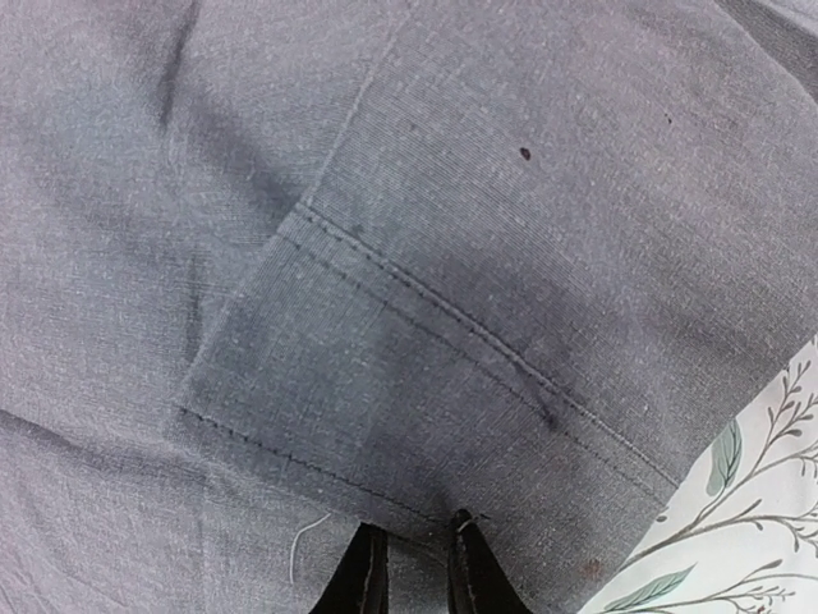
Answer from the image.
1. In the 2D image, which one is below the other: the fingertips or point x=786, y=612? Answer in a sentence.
Point x=786, y=612 appears below the fingertips in the 2D image.
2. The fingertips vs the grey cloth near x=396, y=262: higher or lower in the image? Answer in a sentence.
In the image, the fingertips appear lower than the grey cloth near x=396, y=262.
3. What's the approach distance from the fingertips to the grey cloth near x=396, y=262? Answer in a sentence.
Looking down the gripper's axis, the fingertips are behind the grey cloth near x=396, y=262 by 3.0 centimetres.
